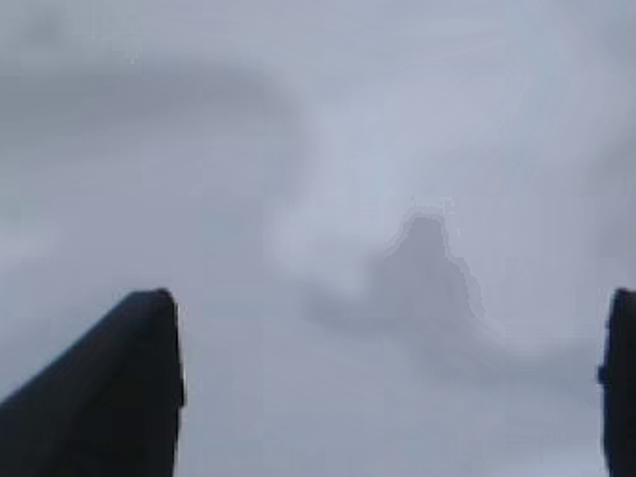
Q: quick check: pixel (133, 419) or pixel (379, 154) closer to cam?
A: Pixel (133, 419).
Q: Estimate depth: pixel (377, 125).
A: 0.199 m.
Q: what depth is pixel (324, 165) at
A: 0.200 m.
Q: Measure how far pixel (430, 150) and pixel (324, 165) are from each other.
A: 0.022 m.
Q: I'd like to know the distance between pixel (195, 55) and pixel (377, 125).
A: 0.040 m.
